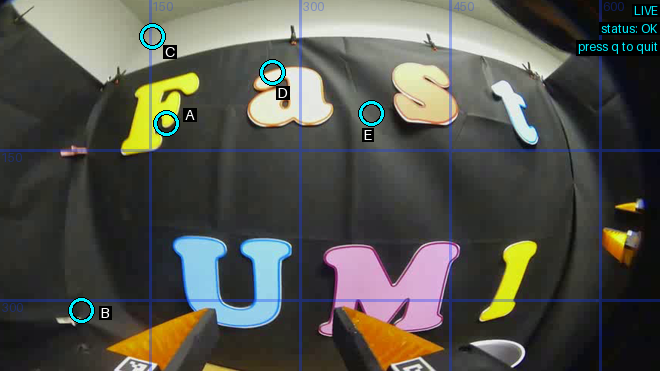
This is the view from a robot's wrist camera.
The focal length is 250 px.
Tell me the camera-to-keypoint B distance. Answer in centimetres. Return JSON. {"estimate_cm": 36.3}
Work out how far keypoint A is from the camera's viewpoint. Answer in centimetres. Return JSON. {"estimate_cm": 54.1}
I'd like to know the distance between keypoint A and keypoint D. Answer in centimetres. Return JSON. {"estimate_cm": 33.8}
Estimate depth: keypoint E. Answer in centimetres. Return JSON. {"estimate_cm": 59.0}
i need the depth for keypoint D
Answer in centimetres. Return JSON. {"estimate_cm": 60.9}
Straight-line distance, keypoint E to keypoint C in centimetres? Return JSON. {"estimate_cm": 92.0}
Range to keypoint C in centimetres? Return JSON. {"estimate_cm": 61.6}
